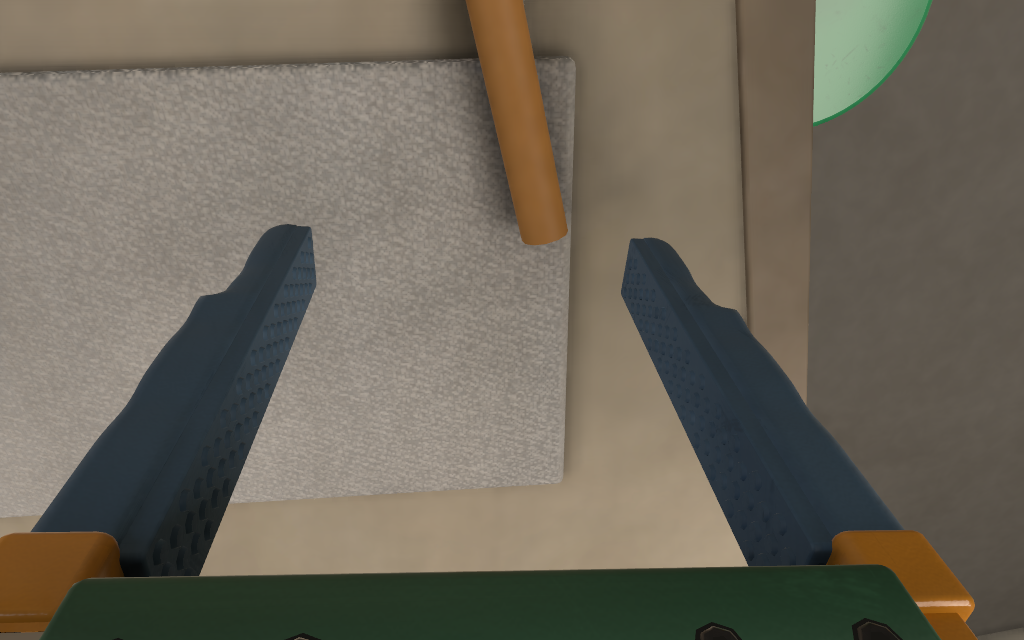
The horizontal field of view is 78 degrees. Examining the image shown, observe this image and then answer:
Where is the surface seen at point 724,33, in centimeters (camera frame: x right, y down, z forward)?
(11.1, -14.9, 33.2)

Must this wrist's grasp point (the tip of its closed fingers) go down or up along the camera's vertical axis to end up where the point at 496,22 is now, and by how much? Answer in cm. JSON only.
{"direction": "up", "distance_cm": 12.0}

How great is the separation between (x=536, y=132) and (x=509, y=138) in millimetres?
14

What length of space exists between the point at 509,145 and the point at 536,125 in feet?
0.054

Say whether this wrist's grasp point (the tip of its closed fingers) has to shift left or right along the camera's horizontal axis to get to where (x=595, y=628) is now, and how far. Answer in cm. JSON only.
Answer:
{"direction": "right", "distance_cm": 1.8}

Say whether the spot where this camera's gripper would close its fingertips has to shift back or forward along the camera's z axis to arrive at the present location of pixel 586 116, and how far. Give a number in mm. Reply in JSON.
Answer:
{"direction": "forward", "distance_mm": 182}

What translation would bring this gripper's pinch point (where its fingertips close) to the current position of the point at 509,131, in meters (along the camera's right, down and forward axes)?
(0.009, -0.077, 0.147)

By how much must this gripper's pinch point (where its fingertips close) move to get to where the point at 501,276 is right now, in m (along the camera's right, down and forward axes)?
(0.004, -0.011, 0.215)

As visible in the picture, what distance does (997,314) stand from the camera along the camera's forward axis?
137.1cm

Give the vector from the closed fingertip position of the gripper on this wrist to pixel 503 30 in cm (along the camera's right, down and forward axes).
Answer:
(0.6, -11.7, 12.5)

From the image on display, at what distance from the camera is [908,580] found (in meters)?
0.076

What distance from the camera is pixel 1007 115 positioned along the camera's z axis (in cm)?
114.7

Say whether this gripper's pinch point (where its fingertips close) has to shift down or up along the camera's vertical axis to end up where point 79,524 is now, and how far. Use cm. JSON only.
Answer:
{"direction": "down", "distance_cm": 4.0}

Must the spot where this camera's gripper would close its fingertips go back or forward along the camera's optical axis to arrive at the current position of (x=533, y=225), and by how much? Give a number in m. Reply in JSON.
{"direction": "forward", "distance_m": 0.169}

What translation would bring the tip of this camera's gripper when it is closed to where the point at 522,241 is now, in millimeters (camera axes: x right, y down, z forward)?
(16, -30, 205)

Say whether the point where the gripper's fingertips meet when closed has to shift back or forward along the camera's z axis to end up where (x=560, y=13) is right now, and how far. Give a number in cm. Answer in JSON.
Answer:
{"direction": "forward", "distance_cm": 15.5}

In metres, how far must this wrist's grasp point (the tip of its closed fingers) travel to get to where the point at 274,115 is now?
0.215

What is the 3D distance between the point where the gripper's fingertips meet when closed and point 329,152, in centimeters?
20.6

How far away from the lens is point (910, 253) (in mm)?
1280

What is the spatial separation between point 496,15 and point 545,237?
0.109 metres
